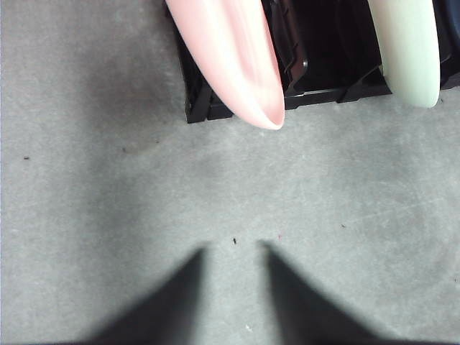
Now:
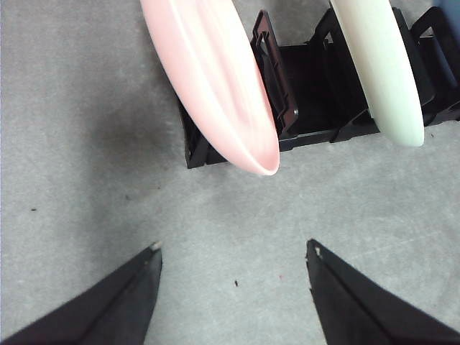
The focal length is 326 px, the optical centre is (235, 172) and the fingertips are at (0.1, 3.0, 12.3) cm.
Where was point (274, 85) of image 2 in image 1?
[282, 35]
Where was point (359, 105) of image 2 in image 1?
[371, 62]
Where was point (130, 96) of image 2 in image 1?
[127, 43]
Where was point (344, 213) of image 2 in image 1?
[347, 176]
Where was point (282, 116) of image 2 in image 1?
[289, 69]
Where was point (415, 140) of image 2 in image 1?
[429, 101]
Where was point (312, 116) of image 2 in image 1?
[319, 73]
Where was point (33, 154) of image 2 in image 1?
[25, 101]
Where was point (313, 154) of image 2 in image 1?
[319, 114]
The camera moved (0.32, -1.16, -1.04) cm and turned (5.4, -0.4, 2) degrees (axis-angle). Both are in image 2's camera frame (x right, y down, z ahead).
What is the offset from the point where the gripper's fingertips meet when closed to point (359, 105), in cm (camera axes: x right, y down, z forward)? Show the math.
Same point in image 1: (371, 62)
Lens distortion: small
Without the rotation = (371, 62) rotated by (-5.4, 0.4, -2) degrees = (367, 90)
Disparity in y = 90 - 105 = -15 px
Pixels from centre = 90 - 172 = -82 px
Depth = (focal length * move down - pixels from centre * move ahead) / disparity = (326 * (-1.16) - (-82) * (-1.04)) / (-15) = (-378.16 - 85.28) / (-15) = -463.44 / (-15) = 30.9 cm
Right of the camera = (x - centre x) * depth / focal length = (359 - 235) * 30.9 / 326 = 11.8 cm
Down from the camera = (y - centre y) * depth / focal length = (105 - 172) * 30.9 / 326 = -6.4 cm
Offset = (right, down, depth) - fingertips = (11.8, -6.4, 30.9) - (0.1, 3.0, 12.3) = (11.7, -9.4, 18.6) cm
Between the fingers? no
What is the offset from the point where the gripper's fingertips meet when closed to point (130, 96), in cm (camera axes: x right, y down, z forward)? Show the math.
Same point in image 1: (127, 43)
Lens distortion: small
Without the rotation = (127, 43) rotated by (-5.4, 0.4, -2) degrees = (129, 81)
Disparity in y = 81 - 96 = -15 px
Pixels from centre = 81 - 172 = -91 px
Depth = (focal length * move down - pixels from centre * move ahead) / disparity = (326 * (-1.16) - (-91) * (-1.04)) / (-15) = (-378.16 - 94.64) / (-15) = -472.8 / (-15) = 31.5 cm
Right of the camera = (x - centre x) * depth / focal length = (130 - 235) * 31.5 / 326 = -10.1 cm
Down from the camera = (y - centre y) * depth / focal length = (96 - 172) * 31.5 / 326 = -7.3 cm
Offset = (right, down, depth) - fingertips = (-10.1, -7.3, 31.5) - (0.1, 3.0, 12.3) = (-10.2, -10.3, 19.2) cm
Between the fingers? no
